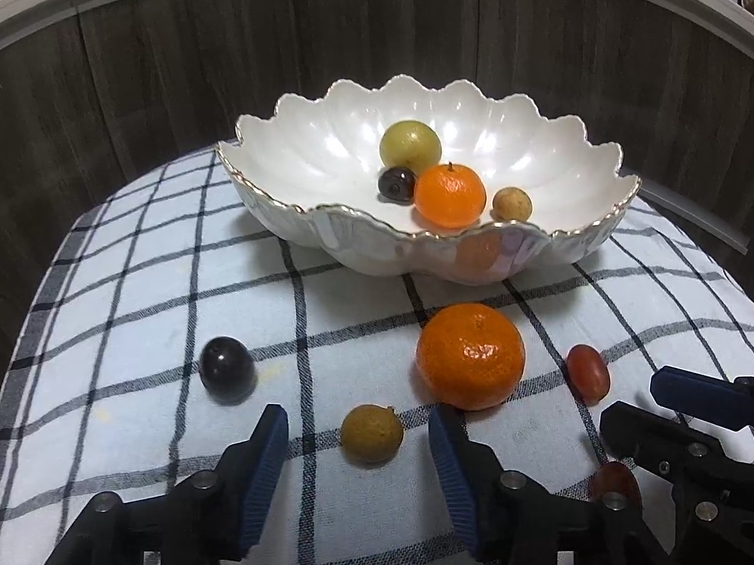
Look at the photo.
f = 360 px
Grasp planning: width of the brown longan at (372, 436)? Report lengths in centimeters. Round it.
about 2 cm
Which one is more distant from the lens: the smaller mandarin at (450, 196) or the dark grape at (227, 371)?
the smaller mandarin
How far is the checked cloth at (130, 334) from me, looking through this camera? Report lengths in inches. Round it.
about 7 in
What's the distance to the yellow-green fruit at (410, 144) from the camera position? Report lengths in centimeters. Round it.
about 23 cm
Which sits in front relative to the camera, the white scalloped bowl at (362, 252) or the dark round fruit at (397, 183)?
the white scalloped bowl
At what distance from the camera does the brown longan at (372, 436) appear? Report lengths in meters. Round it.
about 0.12 m
